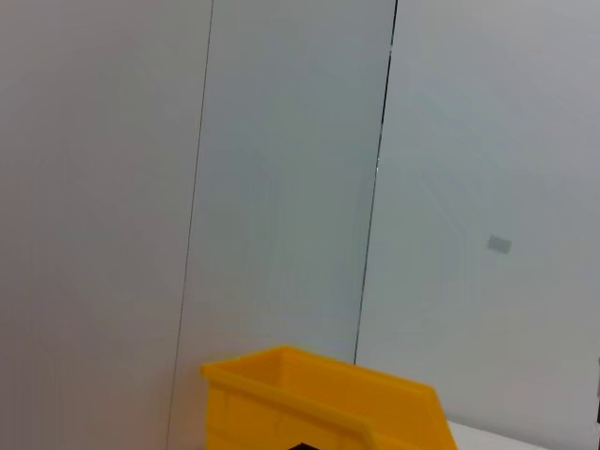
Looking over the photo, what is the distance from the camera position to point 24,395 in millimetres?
453

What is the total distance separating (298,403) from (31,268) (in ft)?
0.793

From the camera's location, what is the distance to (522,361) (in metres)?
0.802

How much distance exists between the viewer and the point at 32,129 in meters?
0.434

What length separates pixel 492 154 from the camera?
83.1 centimetres

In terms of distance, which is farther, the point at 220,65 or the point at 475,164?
the point at 475,164

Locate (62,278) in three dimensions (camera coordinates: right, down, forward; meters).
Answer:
(-0.193, 0.044, 0.469)

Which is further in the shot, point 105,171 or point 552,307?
point 552,307

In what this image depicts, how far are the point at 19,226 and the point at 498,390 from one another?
662mm

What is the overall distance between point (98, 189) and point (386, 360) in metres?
0.563

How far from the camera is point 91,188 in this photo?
48.2 cm

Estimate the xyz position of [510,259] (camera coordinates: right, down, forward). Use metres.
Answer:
(0.295, 0.048, 0.814)

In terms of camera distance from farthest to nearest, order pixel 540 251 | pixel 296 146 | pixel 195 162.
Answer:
pixel 540 251
pixel 296 146
pixel 195 162

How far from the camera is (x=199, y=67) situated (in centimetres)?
57.1

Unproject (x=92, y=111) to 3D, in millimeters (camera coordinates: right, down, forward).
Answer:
(-171, -94, 475)

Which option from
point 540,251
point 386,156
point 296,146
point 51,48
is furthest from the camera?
point 386,156

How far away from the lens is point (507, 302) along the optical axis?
2.669 ft

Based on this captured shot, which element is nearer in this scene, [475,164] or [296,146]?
[296,146]

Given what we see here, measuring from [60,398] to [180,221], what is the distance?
191 millimetres

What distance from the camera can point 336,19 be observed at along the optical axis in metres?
0.769

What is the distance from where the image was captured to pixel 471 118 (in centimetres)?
84.6

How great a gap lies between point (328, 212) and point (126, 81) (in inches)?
14.67

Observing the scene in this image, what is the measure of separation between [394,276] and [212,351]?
0.362m
